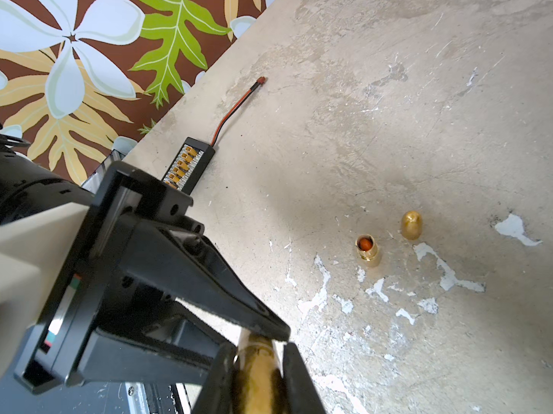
The camera's distance to the spot at pixel (193, 339) comes out to 14.1 centimeters.
In camera coordinates, the floor at (367, 250) has a depth of 23.7 centimeters.
The range from the camera to the spot at pixel (162, 331) is 12.7 centimeters.
